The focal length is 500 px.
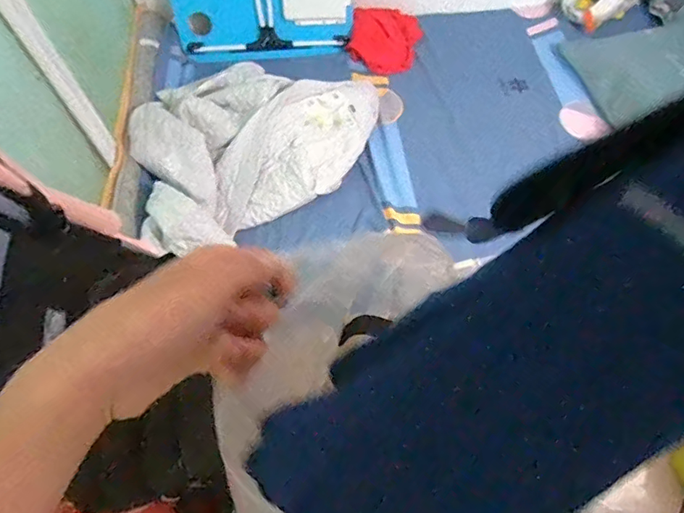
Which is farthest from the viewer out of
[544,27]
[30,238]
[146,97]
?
[544,27]

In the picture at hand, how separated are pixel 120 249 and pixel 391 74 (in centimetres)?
127.7

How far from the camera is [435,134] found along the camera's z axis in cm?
164.8

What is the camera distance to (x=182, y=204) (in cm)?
124.7

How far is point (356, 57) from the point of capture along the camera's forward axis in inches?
70.44

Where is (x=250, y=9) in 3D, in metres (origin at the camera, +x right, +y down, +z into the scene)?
(-0.310, -0.850, 1.708)

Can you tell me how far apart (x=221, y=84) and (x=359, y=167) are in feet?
1.603

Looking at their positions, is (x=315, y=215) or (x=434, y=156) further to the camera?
(x=434, y=156)

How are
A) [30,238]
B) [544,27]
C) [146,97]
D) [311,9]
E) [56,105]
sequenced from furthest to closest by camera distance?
[544,27] > [311,9] > [146,97] > [56,105] > [30,238]

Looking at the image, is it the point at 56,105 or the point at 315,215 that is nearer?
the point at 56,105

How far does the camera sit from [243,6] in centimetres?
169.9

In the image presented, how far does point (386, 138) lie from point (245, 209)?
525mm

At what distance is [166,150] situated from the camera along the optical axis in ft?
4.534

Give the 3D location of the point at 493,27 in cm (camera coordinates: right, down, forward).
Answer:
(58.0, -87.3, 183.5)

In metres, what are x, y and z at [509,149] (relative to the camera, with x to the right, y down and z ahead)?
(0.568, -0.363, 1.646)

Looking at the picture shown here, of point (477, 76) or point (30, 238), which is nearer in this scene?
point (30, 238)

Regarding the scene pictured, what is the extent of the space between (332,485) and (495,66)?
1.778 m

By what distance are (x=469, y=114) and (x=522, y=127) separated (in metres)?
0.190

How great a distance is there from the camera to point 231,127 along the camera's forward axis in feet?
4.815

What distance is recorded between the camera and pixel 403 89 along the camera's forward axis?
170.1 centimetres

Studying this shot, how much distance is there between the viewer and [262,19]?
172.8cm

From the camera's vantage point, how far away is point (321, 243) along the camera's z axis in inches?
55.92

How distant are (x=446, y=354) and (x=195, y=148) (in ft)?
4.355
